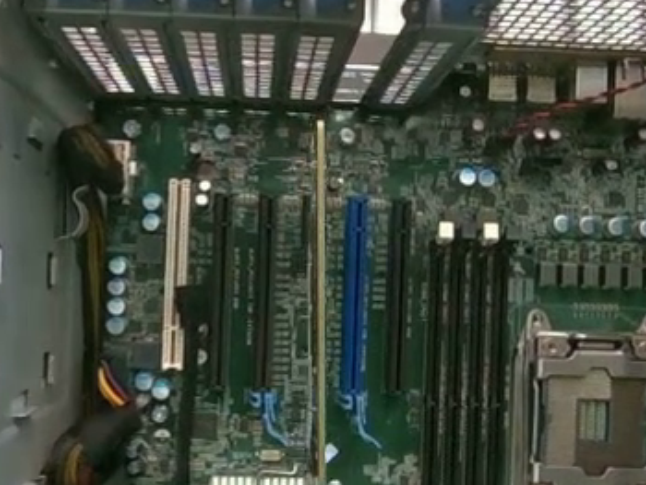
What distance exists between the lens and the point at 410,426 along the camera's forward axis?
1.120ft

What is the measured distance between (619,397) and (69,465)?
0.821 feet

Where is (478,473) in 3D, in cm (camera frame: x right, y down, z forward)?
(7.3, 10.8, 34.0)

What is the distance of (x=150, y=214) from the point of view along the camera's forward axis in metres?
0.33

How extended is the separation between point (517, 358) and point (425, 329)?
46 mm

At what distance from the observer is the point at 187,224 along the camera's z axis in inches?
12.77

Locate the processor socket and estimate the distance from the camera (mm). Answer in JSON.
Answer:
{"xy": [591, 417], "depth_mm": 347}

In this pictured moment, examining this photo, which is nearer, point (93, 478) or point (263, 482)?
point (93, 478)

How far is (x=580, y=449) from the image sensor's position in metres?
0.34

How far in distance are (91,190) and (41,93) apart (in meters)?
0.05

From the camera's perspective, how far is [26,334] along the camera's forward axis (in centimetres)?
24.8

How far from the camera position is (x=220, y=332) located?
1.085ft

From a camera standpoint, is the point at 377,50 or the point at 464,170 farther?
the point at 464,170

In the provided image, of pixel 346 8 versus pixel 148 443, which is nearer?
pixel 346 8

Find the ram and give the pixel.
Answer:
(323, 310)

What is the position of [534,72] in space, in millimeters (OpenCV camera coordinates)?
(96, -77, 342)

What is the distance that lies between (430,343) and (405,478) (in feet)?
0.21

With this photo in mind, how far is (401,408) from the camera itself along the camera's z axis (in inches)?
13.46

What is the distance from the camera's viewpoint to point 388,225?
1.133 feet
